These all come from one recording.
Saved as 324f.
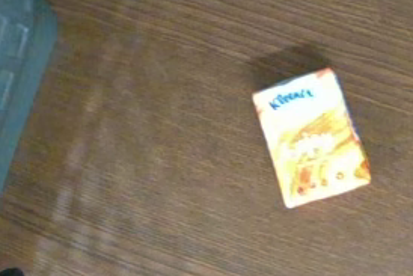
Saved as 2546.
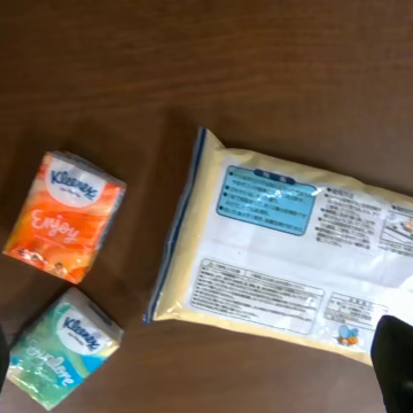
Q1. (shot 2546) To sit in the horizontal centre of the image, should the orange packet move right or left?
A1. right

